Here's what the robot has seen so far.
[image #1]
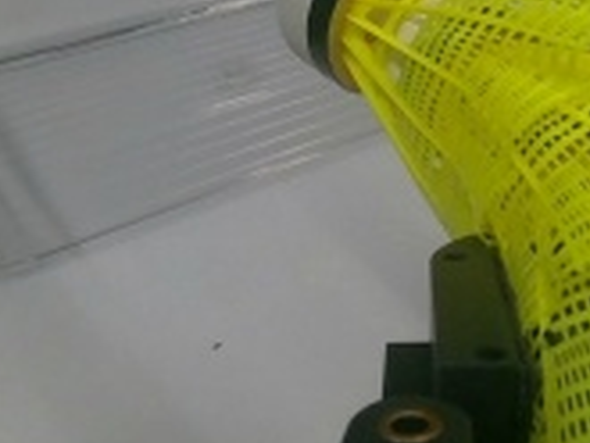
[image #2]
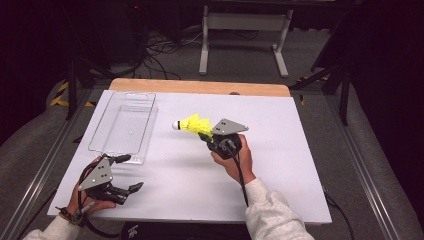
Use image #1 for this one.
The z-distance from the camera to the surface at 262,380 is 247 mm.
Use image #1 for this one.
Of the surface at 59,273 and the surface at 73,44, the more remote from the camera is the surface at 59,273.
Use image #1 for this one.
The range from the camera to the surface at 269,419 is 236 mm.
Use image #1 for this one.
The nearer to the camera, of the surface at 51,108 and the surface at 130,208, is the surface at 51,108.
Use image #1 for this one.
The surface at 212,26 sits 269 mm from the camera.
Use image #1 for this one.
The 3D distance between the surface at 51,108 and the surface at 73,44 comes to 23 mm.
